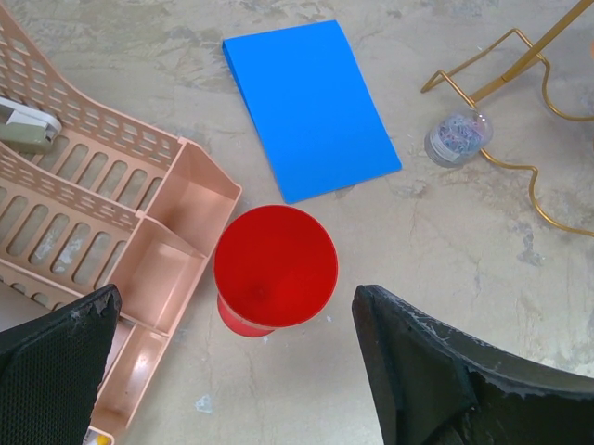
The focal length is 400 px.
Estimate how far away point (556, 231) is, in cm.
50.1
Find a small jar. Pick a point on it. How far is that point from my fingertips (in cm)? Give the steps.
Where the fingertips would meet: at (244, 293), depth ~ 14.8 cm
Small jar: at (458, 138), depth ~ 47.2 cm
Ahead = object depth - fingertip depth = 47.2 - 14.8 = 32.4 cm
Right of the fingertips ~ 23.6 cm
Down from the fingertips ~ -12.9 cm
Total distance = sqrt(ahead**2 + right**2 + down**2) = sqrt(32.4**2 + 23.6**2 + (-12.9)**2) = 42.1 cm
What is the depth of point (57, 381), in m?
0.103
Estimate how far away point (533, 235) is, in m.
0.494
